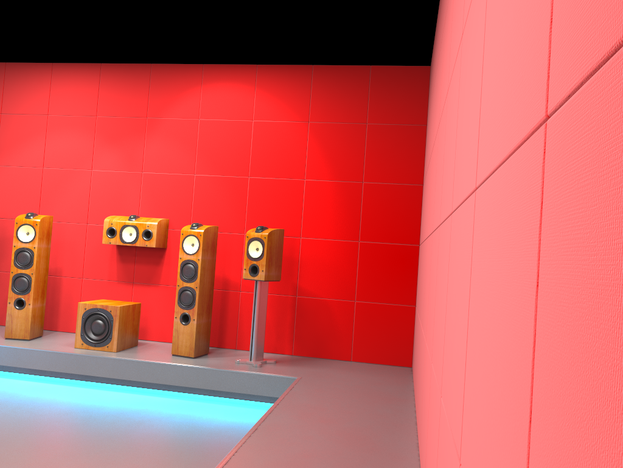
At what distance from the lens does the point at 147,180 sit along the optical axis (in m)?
4.88

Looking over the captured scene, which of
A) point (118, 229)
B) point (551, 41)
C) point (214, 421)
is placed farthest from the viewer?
point (118, 229)

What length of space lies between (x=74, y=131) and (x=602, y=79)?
5314 millimetres

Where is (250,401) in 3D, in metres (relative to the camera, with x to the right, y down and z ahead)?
(-0.45, 1.24, 3.98)

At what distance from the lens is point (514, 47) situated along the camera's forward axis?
693 mm

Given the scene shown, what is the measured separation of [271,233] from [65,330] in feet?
7.53

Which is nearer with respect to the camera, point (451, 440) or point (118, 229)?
point (451, 440)

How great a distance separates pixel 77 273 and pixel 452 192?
14.1 ft

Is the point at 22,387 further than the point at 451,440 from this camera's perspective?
Yes

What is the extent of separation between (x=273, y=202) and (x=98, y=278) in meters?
1.76

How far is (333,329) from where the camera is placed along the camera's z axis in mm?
4528

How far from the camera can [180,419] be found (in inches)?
136

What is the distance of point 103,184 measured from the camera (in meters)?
4.95

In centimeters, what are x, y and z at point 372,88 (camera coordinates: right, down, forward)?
(52, -123, 458)

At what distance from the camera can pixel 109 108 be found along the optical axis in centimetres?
498

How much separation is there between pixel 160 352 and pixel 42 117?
2559mm

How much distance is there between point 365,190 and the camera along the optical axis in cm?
454

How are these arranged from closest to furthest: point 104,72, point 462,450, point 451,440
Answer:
point 462,450
point 451,440
point 104,72

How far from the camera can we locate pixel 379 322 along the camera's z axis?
14.7 feet

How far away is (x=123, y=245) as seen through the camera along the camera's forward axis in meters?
4.64

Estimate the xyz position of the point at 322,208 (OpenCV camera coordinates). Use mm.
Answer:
(91, -220, 4596)

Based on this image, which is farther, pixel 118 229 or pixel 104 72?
pixel 104 72

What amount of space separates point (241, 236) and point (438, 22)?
7.71 ft
